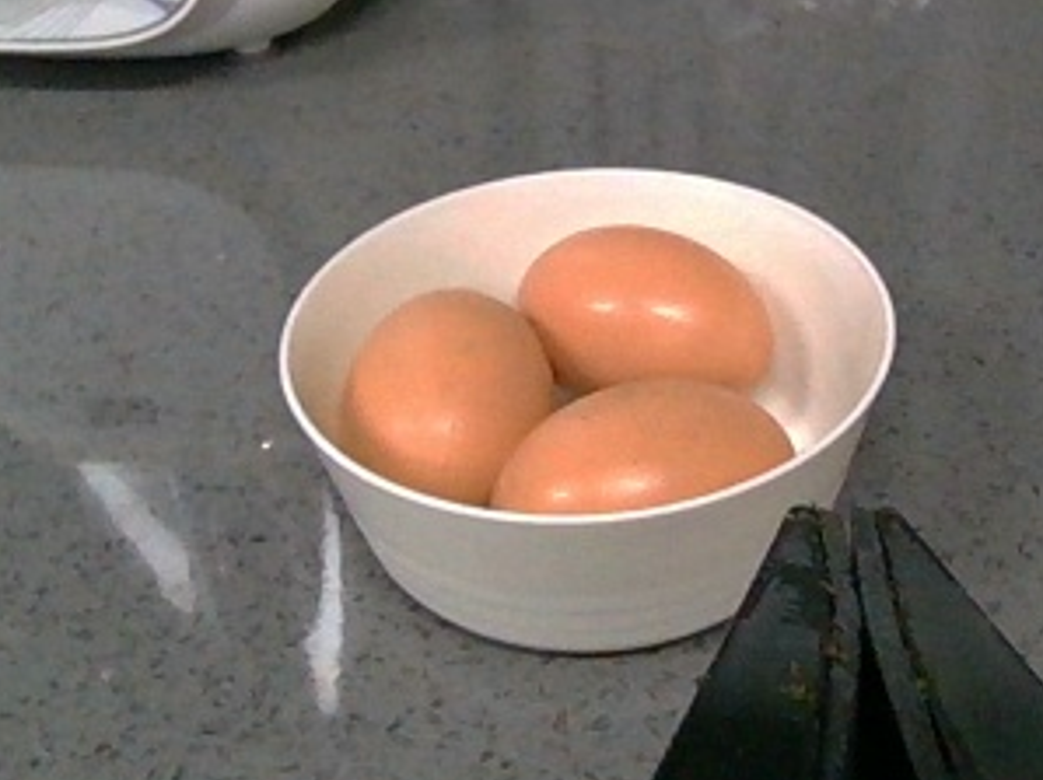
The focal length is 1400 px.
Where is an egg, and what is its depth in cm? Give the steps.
Pixel: (628, 445)
Endpoints: (499, 479), (768, 412)
Apparent span = √((768 - 499)² + (479 - 412)²) = 277 px
Actual span ≈ 5.0 cm
Distance from the camera = focal length × actual span / apparent span = 1400 × 5.0 / 277 = 25.3 cm
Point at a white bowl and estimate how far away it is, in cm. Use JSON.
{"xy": [659, 575], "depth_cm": 23.7}
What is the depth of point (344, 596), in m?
0.27
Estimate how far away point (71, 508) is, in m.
0.29
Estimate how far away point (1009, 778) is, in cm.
7.0
